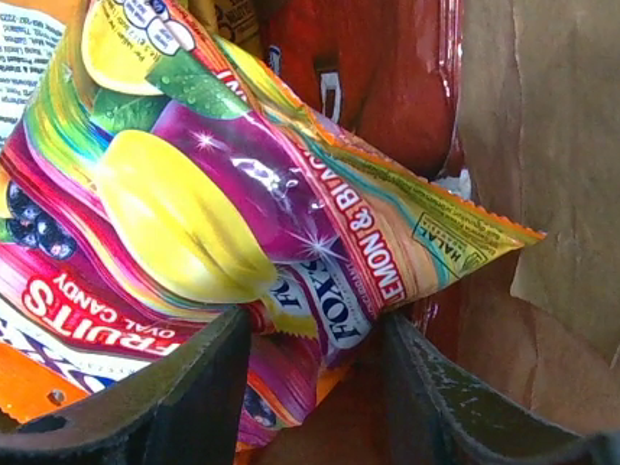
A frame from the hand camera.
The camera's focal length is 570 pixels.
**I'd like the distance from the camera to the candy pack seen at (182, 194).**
12.7 cm

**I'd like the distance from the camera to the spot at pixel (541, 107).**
12.5 cm

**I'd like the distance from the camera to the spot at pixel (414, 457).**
9.5 cm

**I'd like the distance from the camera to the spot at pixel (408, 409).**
10.4 cm

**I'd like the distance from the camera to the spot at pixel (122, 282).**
14.5 cm

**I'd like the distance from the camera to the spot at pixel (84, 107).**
13.0 cm

